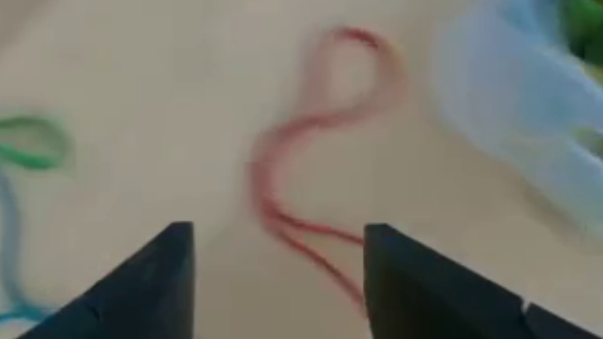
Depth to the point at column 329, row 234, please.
21.3 cm

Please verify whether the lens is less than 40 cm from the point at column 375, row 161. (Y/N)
Y

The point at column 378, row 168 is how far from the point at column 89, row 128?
10.3 cm

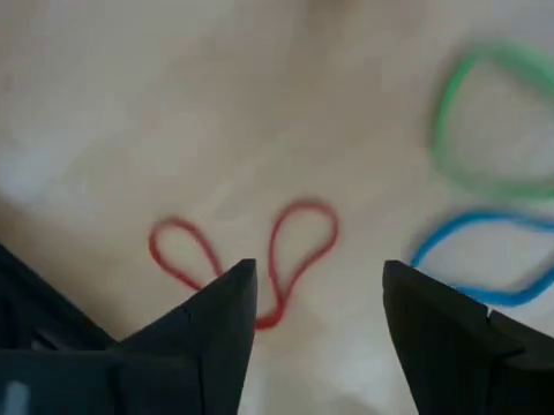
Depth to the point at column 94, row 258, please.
19.2 cm

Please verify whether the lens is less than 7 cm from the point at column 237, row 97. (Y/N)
N

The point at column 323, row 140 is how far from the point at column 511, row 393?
11.2 cm

